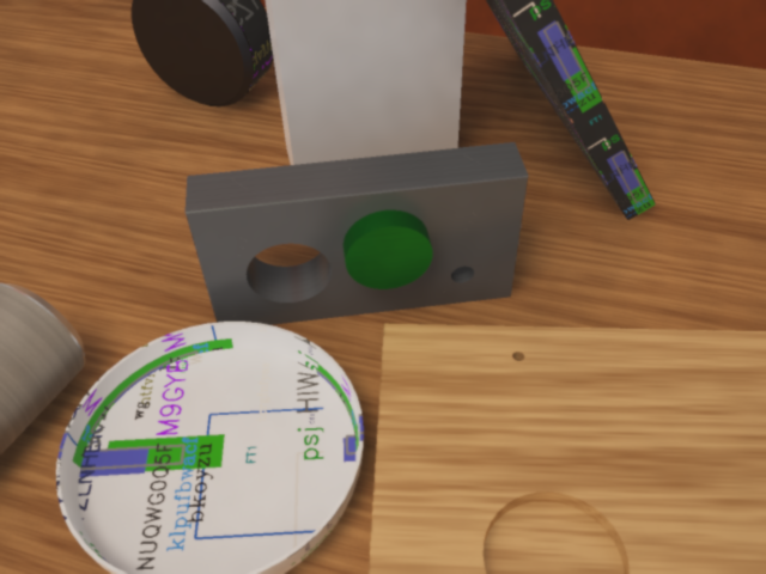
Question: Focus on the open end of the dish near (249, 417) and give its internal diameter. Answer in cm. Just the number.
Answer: 11.7

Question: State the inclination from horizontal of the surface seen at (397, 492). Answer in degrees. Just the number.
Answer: 0

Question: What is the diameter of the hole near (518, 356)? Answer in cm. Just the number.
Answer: 0.5

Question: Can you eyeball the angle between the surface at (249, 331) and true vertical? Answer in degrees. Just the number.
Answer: 5

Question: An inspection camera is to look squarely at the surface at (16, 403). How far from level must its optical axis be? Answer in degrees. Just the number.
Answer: 10

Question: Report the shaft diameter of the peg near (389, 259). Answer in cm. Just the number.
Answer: 3.8

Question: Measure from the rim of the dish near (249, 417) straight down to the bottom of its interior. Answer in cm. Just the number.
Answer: 1.5

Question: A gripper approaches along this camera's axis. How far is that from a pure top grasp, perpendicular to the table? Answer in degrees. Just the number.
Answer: 43

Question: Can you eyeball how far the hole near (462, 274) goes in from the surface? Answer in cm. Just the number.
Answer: 0.6

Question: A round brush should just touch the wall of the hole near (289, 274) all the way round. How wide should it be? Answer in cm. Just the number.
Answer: 3.8

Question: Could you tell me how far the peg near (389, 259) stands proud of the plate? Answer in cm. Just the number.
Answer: 1.0

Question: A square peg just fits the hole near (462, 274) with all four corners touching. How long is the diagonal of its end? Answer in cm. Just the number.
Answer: 1.1

